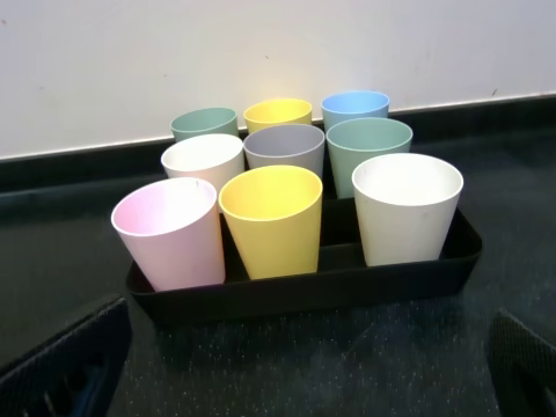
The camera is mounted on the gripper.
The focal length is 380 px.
[request] Does the yellow cup at (271, 196) sit sideways between the pink cup at (163, 216) and the image's left edge?
[reply] no
[request] Viewed from the camera, which direction does the pink cup at (163, 216) move if it trades places with the light blue cup at (351, 104): right or left?
[reply] right
[request] Is the white cup at (408, 184) closer to the image's left edge than to its right edge?
[reply] no
[request] Does the white cup at (408, 184) lie within pixel columns 0 to width / 2?
[reply] no
